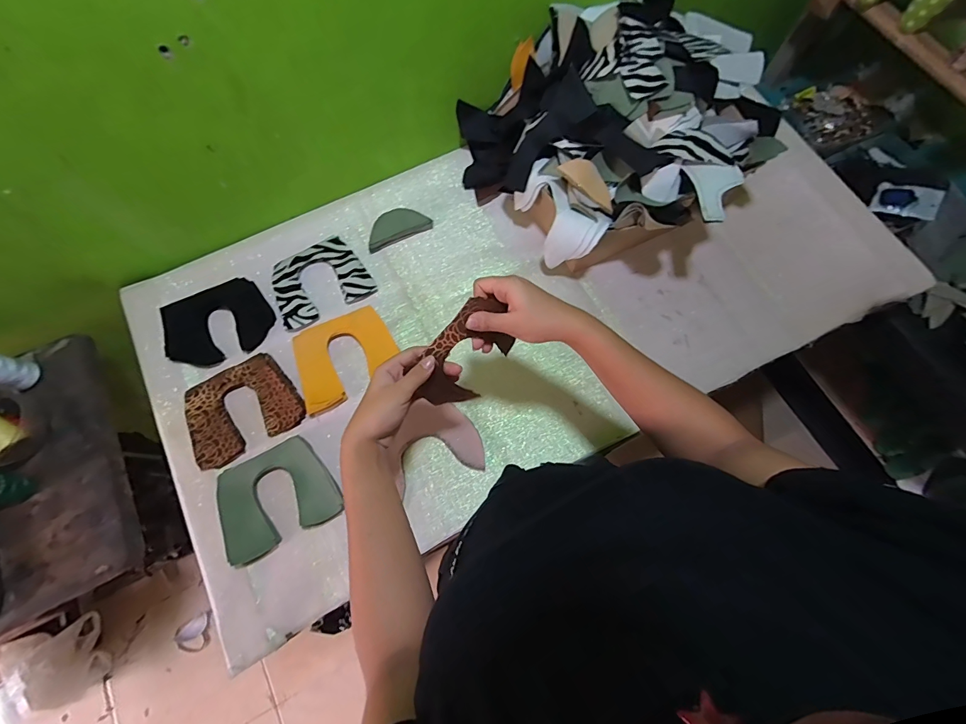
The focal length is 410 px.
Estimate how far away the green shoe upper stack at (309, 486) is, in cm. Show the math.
Edge pixels: (222, 533), (334, 477)
Actual size: about 17.3 cm
Size in pixels = sqrt((334 - 222)^2 + (533 - 477)^2) = 125 px
Depth = focal length * actual size / size in pixels = 410 * 17.3 / 125 = 56.7 cm
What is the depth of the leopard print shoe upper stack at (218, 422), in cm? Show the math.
Edge pixels: (192, 447), (297, 389)
Actual size: about 17.7 cm
Size in pixels = sqrt((297 - 192)^2 + (447 - 389)^2) = 120 px
Depth = focal length * actual size / size in pixels = 410 * 17.7 / 120 = 60.5 cm
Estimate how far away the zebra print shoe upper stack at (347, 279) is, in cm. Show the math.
Edge pixels: (276, 305), (363, 264)
Actual size: about 15.7 cm
Size in pixels = sqrt((363 - 276)^2 + (305 - 264)^2) = 96 px
Depth = focal length * actual size / size in pixels = 410 * 15.7 / 96 = 67.1 cm
